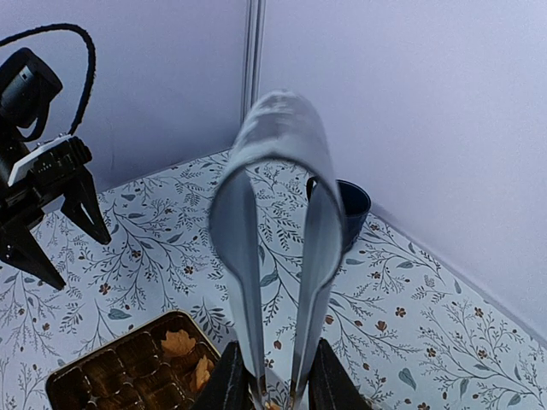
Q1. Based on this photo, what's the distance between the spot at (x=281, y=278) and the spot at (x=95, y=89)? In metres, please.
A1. approx 0.482 m

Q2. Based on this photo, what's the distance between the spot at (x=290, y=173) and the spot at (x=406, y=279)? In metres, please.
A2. approx 0.321 m

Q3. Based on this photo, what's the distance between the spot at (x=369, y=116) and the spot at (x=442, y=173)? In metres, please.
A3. approx 0.163 m

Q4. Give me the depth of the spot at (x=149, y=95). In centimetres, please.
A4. That's 54.2 cm.

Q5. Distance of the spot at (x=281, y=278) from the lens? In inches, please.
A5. Around 15.8 in.

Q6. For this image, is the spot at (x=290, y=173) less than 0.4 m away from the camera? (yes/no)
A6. no

